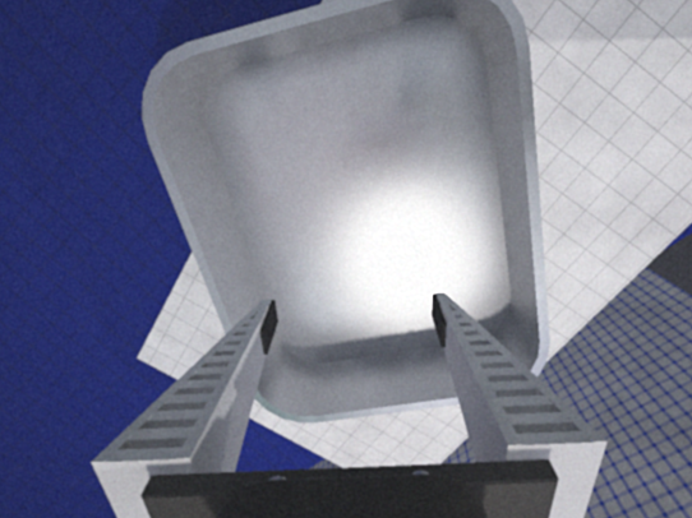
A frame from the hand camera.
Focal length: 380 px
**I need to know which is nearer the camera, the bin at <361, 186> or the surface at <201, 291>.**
the bin at <361, 186>

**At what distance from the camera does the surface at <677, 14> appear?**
26.6 centimeters

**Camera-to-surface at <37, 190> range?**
37.5 centimeters

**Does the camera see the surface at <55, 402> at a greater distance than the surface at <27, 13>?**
yes

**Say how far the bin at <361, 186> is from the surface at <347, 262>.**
7.3 centimeters

